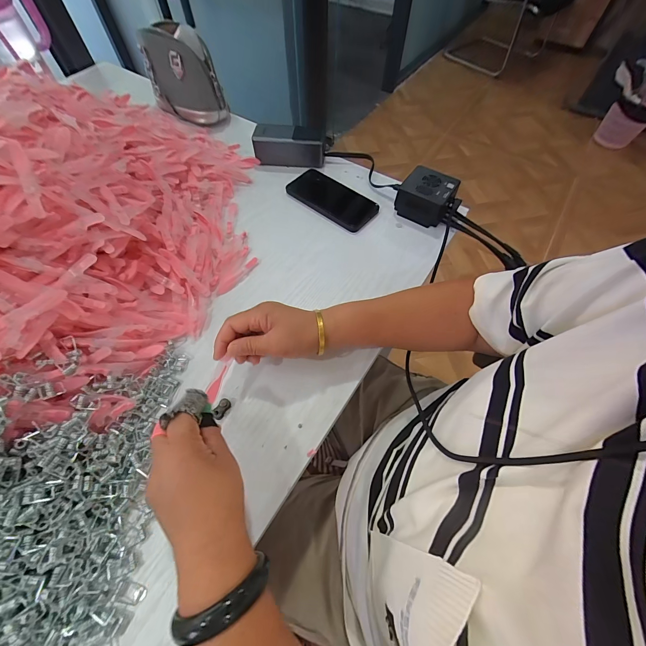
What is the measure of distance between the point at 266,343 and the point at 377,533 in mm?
215

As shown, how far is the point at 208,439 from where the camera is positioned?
265 millimetres

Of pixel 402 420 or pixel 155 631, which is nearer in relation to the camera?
pixel 155 631

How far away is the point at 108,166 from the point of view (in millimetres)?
418

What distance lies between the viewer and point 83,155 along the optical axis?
1.321 ft

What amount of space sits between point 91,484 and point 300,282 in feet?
1.061

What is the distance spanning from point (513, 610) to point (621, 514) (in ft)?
0.240

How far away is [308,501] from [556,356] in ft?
1.256

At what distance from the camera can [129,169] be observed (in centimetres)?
45.4

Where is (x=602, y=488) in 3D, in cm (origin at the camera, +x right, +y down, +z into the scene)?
(14.8, 8.8, 15.9)

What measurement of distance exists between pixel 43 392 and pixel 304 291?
0.307 meters

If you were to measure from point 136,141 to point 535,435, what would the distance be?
638mm

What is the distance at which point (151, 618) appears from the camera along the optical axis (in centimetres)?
26.1

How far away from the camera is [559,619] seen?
0.134m

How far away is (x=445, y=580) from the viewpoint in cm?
18.2

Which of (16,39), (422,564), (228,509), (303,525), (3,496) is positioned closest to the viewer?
(422,564)

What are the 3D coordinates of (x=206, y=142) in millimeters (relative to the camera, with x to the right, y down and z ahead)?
(-227, -353, 588)

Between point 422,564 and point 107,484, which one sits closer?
point 422,564

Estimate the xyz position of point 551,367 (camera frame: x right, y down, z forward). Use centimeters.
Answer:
(16.9, 3.3, 22.3)

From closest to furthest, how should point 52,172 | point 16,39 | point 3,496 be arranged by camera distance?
1. point 3,496
2. point 52,172
3. point 16,39

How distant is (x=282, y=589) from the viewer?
1.227 ft

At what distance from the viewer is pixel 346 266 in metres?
0.457
